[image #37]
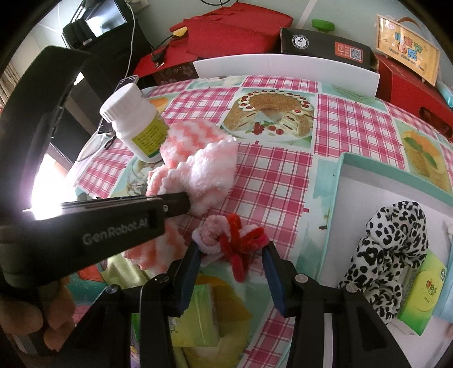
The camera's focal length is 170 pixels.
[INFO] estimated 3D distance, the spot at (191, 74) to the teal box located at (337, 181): 59 centimeters.
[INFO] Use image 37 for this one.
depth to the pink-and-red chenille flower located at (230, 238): 11 centimeters.
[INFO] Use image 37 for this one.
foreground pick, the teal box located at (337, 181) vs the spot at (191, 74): The teal box located at (337, 181).
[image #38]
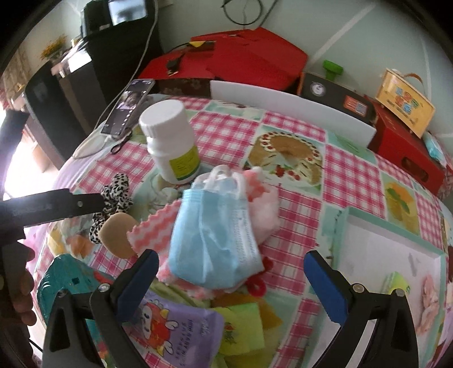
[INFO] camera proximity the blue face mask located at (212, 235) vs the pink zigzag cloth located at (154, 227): The blue face mask.
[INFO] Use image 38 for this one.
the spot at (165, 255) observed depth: 16 centimeters.
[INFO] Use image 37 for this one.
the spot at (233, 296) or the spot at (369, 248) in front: The spot at (369, 248).
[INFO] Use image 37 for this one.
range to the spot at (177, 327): 9 centimeters.
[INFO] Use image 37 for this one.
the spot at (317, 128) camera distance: 17 centimeters.
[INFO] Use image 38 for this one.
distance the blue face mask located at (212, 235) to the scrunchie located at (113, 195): 14 centimeters.
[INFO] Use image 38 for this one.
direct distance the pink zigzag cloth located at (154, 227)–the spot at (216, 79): 39 centimeters.
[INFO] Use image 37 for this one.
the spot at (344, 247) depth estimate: 11 centimeters.
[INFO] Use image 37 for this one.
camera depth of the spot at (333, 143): 16 centimeters.
